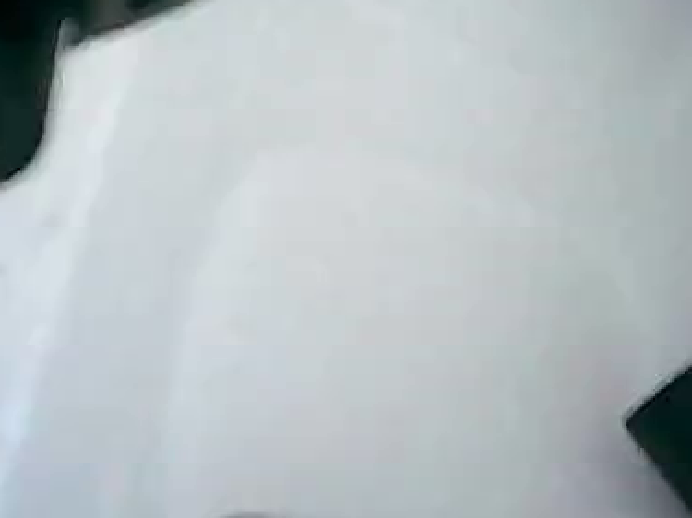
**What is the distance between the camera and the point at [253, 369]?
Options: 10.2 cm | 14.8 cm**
10.2 cm

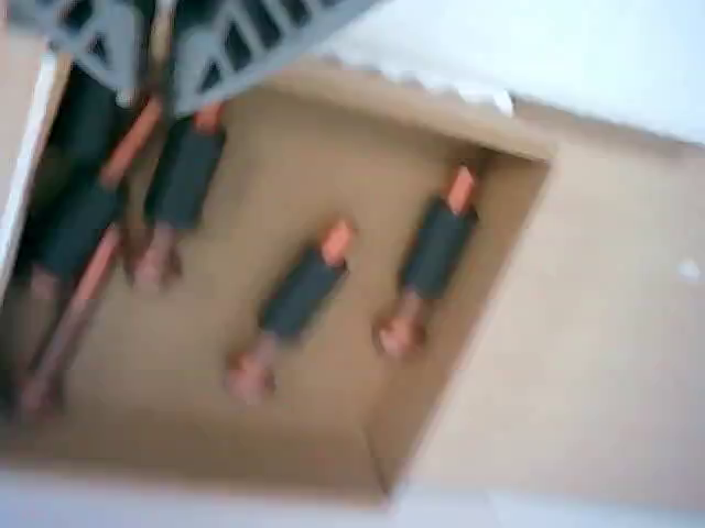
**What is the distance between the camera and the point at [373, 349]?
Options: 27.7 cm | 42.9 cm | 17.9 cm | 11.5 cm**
27.7 cm

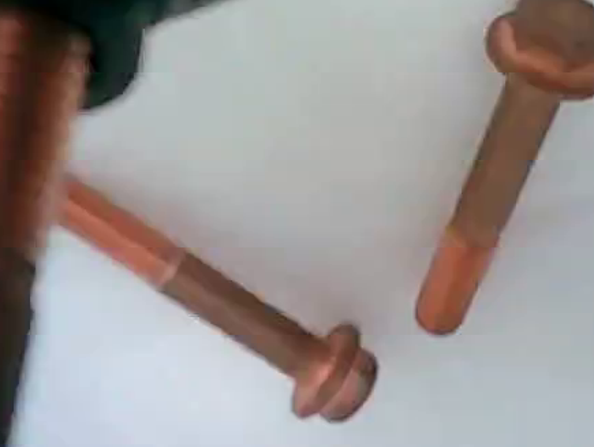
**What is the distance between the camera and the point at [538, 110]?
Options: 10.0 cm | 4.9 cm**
10.0 cm

